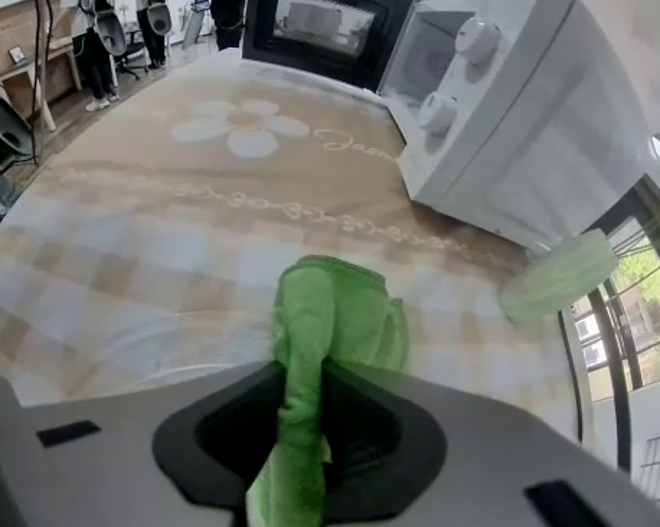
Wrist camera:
does pixel 300,343 sit closer to the lens than pixel 320,56 does
Answer:
yes
Of pixel 213,367 and pixel 228,216, which has the smaller depth?
Answer:
pixel 213,367
What's the straight distance from pixel 213,367 over to pixel 228,216?
Answer:
It comes to 0.113 meters.
Is pixel 267,297 more than 0.06 meters from where the picture was taken?
Answer:
yes
Is it pixel 290,210 or pixel 310,174 that's closer to the camera?
Answer:
Pixel 290,210 is the nearer one.
What is the direct line distance between pixel 300,343 and pixel 320,56?
Answer:
Close to 0.581 meters.
Not the pixel distance, the real one: how far is pixel 290,210 from pixel 267,297?
Answer:
About 0.082 meters, straight-line.
